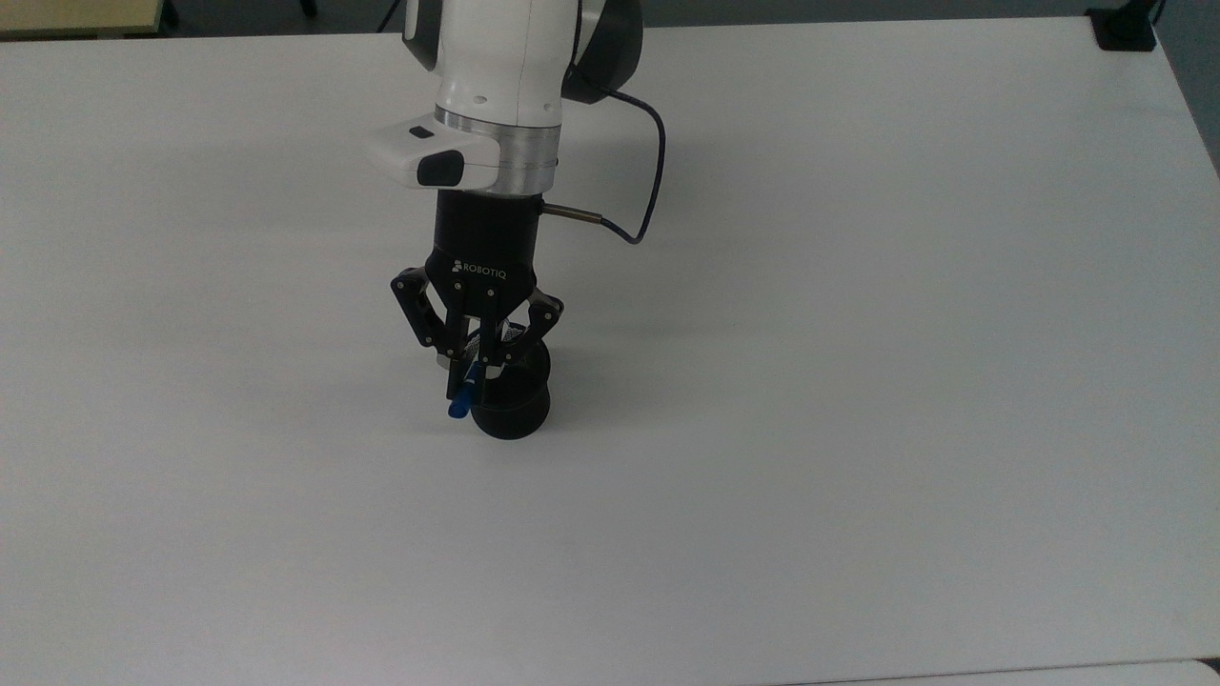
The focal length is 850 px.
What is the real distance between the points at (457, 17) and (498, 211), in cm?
12.7
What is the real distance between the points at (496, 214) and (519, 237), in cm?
2.6
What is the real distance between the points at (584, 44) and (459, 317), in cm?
22.6
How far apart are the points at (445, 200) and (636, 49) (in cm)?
19.9
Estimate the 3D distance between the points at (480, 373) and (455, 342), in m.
0.032
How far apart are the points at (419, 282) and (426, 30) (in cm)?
18.1
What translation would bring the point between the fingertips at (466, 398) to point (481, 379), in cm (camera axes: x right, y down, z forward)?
1.5, -1.6, -2.1
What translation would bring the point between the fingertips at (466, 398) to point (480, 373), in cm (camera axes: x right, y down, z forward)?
1.5, -2.1, -2.2
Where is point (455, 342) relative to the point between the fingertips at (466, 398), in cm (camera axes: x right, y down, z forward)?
-0.4, -4.5, -3.1
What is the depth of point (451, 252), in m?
0.603
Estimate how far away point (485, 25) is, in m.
0.533
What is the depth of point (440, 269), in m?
0.634
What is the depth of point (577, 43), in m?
0.635
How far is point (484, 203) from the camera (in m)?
0.586
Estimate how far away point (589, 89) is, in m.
0.668
